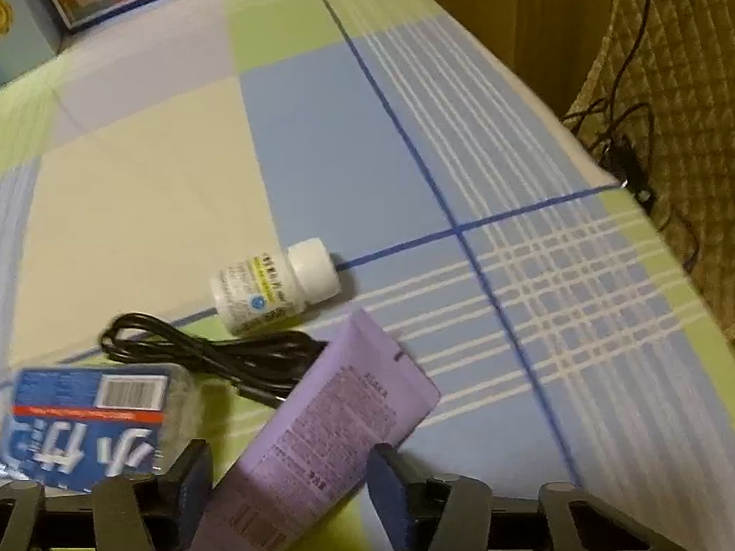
Q1. How much does the pill bottle at (262, 289) measure along its longest side (m)?
A1. It's 0.049 m long.

Q2. How wide do my fingers need to spread to hold the pill bottle at (262, 289) (m)?
A2. roughly 0.027 m

Q3. depth of the lilac plastic tube at (362, 393)
Report lengths in m.
A3. Its depth is about 0.169 m.

